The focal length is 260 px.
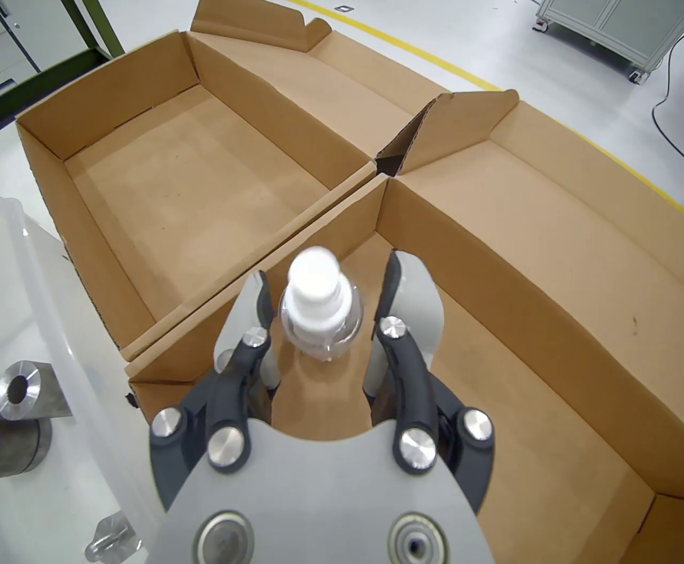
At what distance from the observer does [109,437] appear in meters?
0.101

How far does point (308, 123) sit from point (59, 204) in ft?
0.742

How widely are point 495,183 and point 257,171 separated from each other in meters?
0.239

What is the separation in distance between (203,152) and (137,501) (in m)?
0.312

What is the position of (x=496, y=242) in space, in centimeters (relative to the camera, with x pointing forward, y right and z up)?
(17.0, 11.3, 2.1)

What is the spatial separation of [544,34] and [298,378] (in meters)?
3.137

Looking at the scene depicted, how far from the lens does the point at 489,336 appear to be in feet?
0.683

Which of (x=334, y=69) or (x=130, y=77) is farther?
(x=334, y=69)

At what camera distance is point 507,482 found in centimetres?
16.9

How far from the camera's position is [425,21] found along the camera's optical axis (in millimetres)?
1741

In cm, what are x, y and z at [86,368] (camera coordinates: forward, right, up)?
(11.7, -11.6, -4.5)

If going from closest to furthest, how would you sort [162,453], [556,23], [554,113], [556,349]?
[162,453]
[556,349]
[554,113]
[556,23]

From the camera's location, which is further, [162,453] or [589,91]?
[589,91]

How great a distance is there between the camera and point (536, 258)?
17.2cm

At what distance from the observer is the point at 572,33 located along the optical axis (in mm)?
1843

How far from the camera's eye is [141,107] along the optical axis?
31.6 cm

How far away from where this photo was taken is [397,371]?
75 millimetres

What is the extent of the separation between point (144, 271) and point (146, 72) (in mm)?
259

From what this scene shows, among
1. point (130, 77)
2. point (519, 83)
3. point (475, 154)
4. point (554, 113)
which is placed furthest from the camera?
point (519, 83)

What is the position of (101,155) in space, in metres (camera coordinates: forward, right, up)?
(0.295, -0.277, 0.144)

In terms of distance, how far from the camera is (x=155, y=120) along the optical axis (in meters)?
0.316

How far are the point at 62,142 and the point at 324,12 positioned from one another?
234.1 cm

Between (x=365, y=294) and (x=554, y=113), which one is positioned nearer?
(x=365, y=294)
